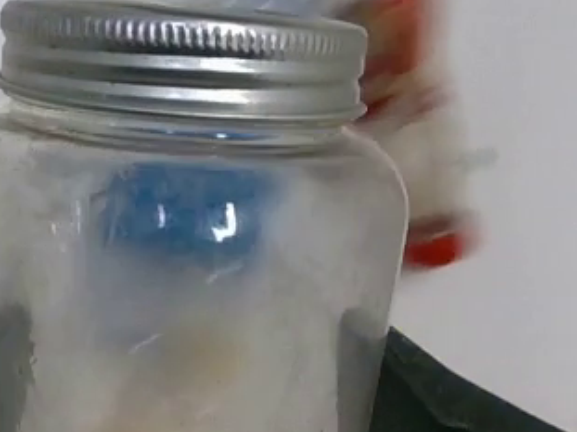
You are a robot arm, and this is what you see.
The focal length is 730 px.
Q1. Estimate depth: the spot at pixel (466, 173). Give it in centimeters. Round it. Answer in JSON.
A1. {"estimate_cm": 43}

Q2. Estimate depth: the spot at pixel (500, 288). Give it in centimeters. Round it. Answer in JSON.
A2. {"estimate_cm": 45}

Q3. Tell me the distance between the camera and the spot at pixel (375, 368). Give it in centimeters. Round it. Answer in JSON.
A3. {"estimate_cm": 12}

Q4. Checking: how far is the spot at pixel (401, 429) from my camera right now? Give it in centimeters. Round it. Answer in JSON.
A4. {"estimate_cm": 10}

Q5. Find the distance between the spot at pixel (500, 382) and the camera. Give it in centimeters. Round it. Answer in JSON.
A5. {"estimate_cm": 46}

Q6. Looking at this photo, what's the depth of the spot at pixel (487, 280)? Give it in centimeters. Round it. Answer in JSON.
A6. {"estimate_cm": 44}

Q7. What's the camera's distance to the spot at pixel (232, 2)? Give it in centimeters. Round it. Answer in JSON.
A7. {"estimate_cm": 34}

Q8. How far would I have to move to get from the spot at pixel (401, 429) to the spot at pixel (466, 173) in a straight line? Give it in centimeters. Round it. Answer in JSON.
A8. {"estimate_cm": 34}

